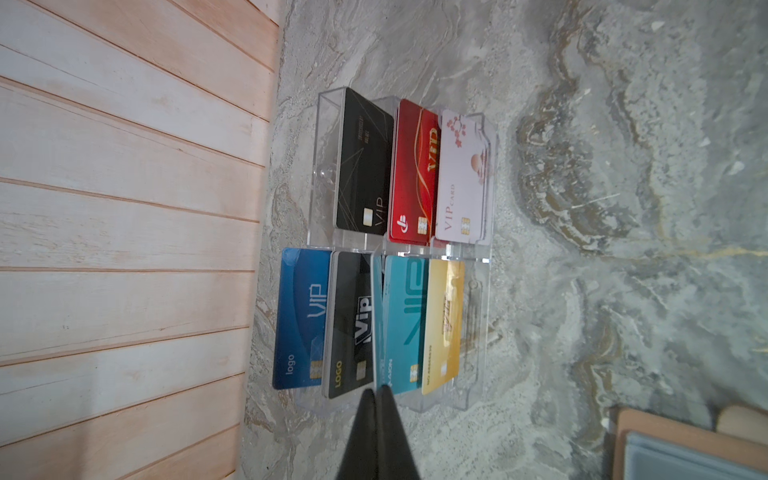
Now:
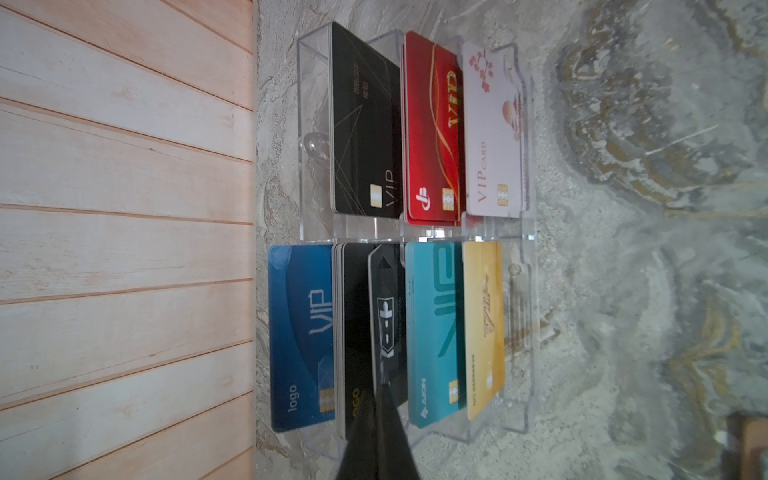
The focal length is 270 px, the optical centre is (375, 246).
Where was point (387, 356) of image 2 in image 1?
[365, 341]
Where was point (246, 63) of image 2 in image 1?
[267, 79]
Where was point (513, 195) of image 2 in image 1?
[474, 226]
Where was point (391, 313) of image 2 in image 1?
[371, 308]
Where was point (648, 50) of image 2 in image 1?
[579, 130]
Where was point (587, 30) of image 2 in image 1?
[539, 108]
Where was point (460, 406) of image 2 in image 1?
[418, 385]
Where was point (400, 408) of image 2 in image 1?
[371, 383]
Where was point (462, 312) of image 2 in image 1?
[424, 312]
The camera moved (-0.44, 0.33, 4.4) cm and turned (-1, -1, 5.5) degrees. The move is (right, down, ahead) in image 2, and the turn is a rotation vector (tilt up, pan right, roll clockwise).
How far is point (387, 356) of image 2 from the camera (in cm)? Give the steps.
Same point in image 1: (365, 341)
Lens distortion: small, but non-square pixels can throw off triangulation
Estimated depth ≈ 14.2 cm
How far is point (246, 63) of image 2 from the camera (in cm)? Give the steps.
Same point in image 1: (267, 79)
Lens distortion: small, but non-square pixels can throw off triangulation
Estimated depth ≈ 35.6 cm
